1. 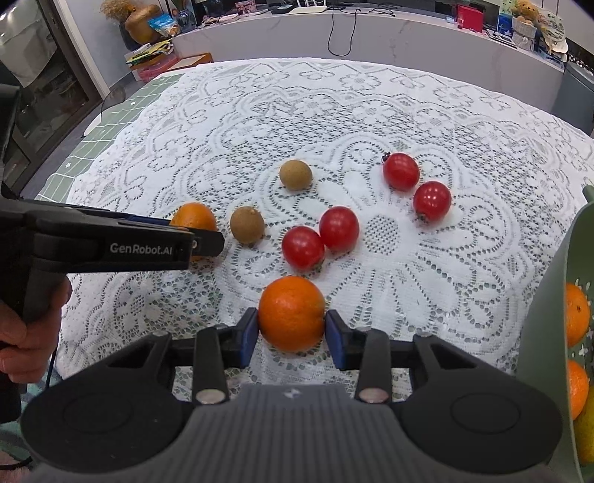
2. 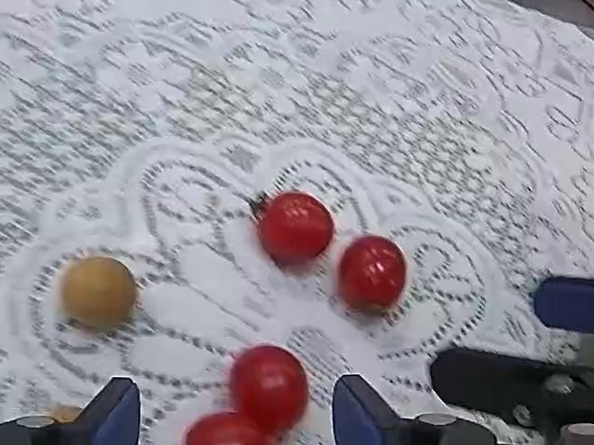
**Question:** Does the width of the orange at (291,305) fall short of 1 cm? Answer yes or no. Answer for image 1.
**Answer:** no

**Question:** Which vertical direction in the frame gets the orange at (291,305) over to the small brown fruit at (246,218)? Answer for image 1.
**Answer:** up

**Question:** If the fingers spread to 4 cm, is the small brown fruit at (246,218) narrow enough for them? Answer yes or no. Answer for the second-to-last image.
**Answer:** yes

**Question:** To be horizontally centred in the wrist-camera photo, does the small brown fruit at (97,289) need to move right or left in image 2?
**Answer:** right

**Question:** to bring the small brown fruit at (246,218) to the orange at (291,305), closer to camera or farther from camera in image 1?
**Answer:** closer

